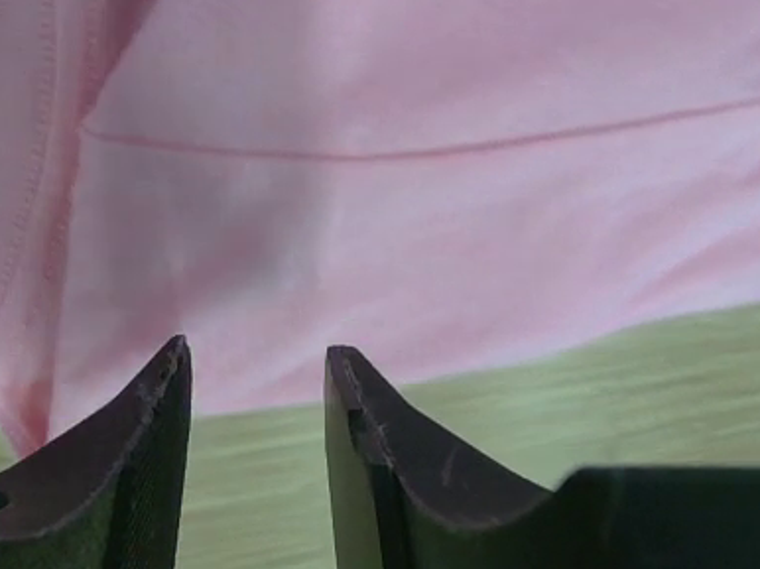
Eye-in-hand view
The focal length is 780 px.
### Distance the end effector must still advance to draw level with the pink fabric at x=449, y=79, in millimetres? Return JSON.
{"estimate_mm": 40}

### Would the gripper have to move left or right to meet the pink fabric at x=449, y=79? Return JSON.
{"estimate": "right"}

